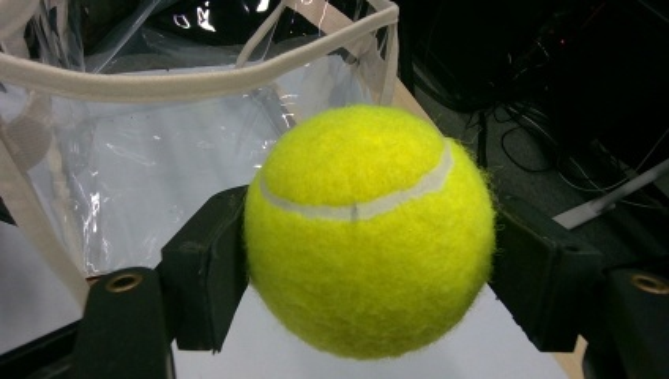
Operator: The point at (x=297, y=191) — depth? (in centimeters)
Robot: 7.1 cm
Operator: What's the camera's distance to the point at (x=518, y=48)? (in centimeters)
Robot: 151.7 cm
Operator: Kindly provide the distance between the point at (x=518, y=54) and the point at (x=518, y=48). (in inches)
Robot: 2.7 in
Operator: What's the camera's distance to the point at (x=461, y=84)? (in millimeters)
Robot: 1563 mm
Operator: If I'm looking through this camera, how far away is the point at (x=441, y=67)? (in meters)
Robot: 1.580 m
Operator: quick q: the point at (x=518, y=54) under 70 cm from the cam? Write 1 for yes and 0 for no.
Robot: 0
